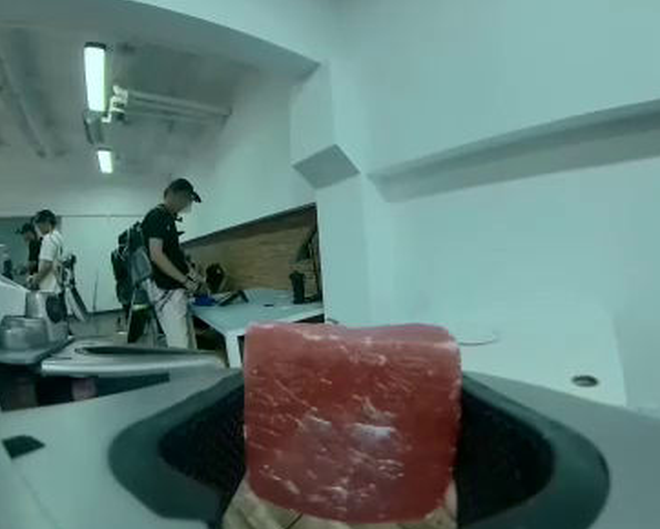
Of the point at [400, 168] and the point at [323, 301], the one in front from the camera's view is the point at [400, 168].
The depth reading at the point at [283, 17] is 3.7 ft.
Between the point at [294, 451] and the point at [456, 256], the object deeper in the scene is the point at [456, 256].
